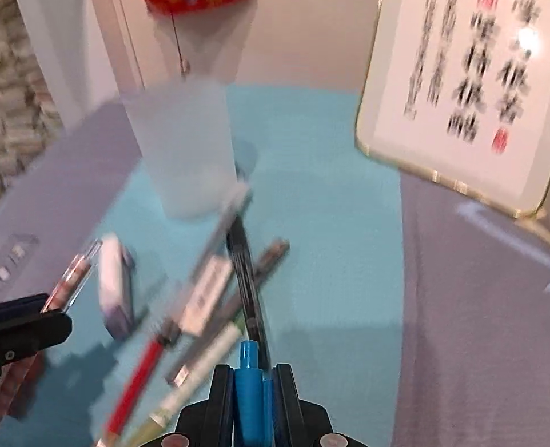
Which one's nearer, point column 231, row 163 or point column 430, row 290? It's point column 430, row 290.
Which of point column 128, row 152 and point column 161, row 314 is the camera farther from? Point column 128, row 152.
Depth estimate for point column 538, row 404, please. It's roughly 155 millimeters from the lens.
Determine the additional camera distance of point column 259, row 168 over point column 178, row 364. Something like 140 millimeters.
